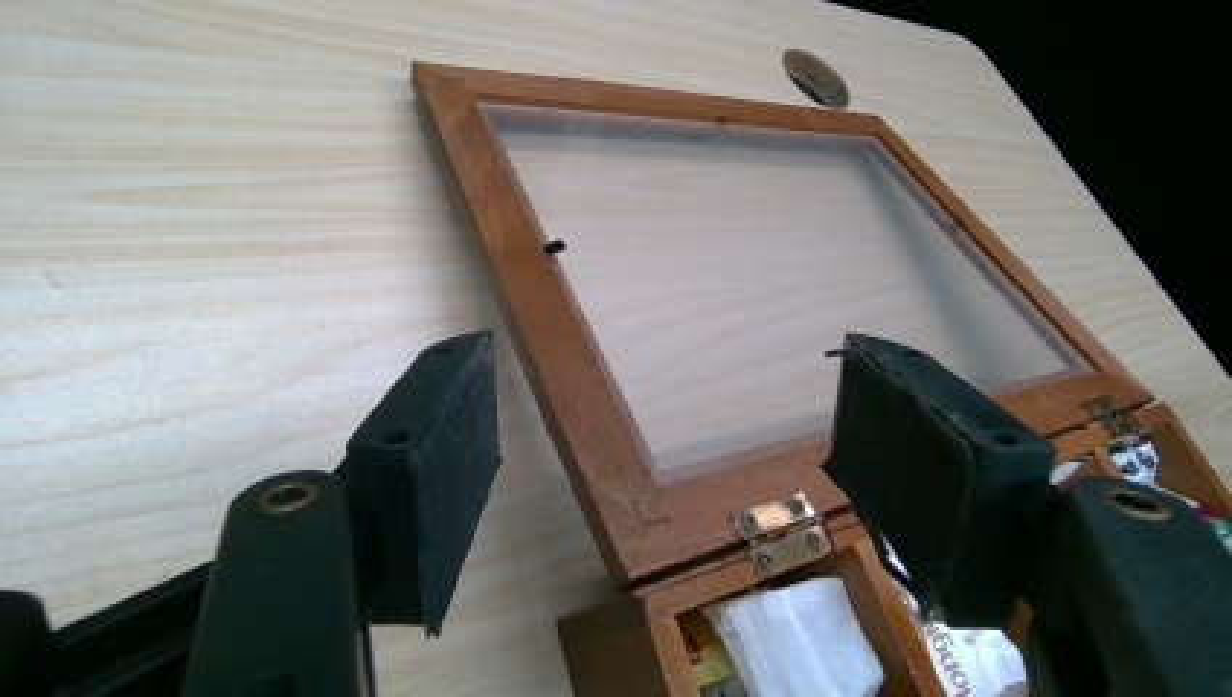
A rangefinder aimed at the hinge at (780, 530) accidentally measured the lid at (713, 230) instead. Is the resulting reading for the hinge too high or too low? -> too high
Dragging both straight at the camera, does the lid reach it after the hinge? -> yes
